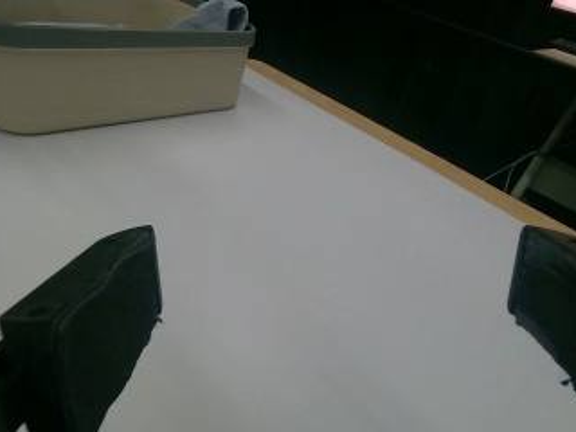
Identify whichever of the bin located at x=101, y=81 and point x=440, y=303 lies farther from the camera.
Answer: the bin located at x=101, y=81
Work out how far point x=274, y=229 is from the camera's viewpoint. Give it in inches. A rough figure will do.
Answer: roughly 12 in
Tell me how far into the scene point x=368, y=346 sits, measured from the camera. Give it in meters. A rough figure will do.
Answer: roughly 0.23 m
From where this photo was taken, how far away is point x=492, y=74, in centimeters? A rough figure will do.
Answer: roughly 141 cm
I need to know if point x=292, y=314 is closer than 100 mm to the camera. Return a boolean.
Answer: false
